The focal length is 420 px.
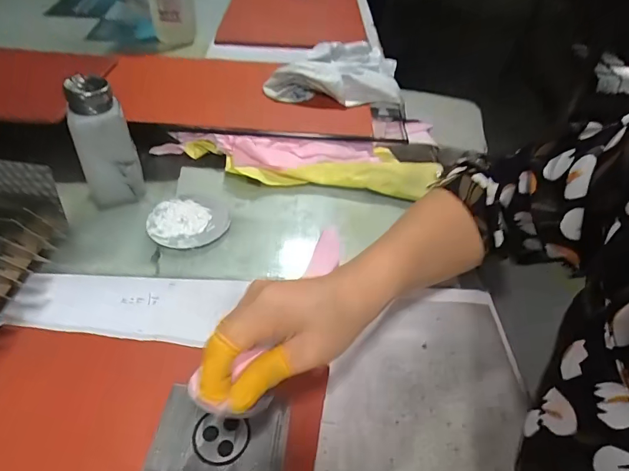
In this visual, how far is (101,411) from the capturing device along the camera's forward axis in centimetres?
28.5

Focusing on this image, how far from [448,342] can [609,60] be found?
7.387 ft

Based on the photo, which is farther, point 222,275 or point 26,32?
point 26,32

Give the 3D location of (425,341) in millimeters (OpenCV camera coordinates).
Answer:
(94, 89, 352)

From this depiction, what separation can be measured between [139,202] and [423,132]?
0.403 m

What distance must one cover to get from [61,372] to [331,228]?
275mm

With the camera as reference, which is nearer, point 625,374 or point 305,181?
point 625,374

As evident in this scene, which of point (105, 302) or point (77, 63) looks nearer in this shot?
point (105, 302)

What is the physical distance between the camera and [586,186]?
258mm

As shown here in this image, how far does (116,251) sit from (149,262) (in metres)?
0.038

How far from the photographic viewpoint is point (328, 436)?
0.964 ft

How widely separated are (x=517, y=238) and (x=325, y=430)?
20.9cm

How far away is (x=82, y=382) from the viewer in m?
0.301

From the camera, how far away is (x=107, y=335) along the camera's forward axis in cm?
33.6

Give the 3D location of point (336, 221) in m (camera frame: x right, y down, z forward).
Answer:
(0.025, -0.016, 0.467)

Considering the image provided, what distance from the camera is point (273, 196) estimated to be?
1.616ft

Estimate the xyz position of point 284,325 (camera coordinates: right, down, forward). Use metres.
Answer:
(-0.018, 0.053, 0.246)

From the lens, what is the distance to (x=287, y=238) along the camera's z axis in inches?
17.33

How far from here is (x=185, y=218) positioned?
448 mm

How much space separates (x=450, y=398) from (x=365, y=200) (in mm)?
251

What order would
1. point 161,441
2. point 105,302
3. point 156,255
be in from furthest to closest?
point 156,255 > point 105,302 > point 161,441

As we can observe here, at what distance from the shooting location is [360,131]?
0.675 metres

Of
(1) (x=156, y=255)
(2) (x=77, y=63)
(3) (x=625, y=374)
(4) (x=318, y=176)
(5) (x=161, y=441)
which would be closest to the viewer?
(3) (x=625, y=374)
